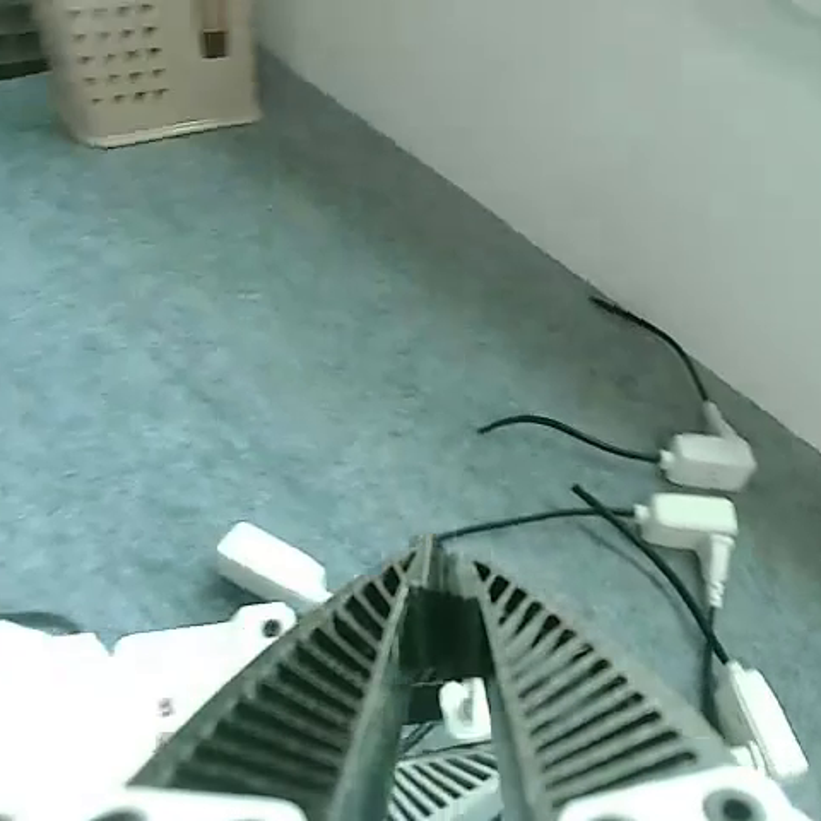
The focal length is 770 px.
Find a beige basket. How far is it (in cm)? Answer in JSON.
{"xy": [149, 70], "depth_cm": 55.0}
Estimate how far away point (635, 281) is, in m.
0.57
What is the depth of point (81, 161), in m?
0.55
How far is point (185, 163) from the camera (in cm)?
57.2
